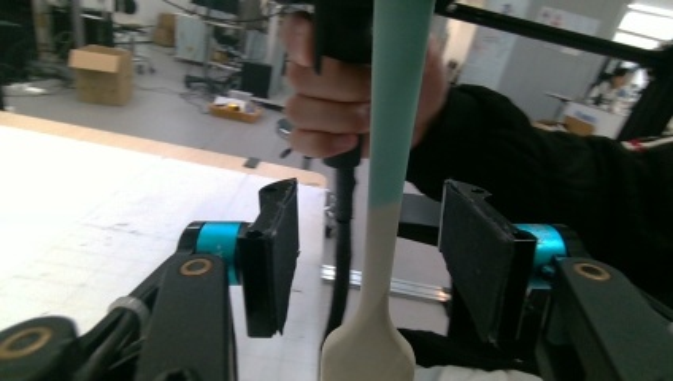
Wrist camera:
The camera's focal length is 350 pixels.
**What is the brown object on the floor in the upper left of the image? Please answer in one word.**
Box

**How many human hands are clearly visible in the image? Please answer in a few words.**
One hand

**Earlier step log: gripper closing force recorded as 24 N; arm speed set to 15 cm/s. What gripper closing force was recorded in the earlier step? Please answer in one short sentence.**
The recorded gripper closing force was 24 N.

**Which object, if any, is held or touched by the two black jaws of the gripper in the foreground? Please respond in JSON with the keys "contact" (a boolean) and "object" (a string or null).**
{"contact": false, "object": null}

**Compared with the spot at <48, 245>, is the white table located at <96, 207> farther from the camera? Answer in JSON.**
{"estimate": true}

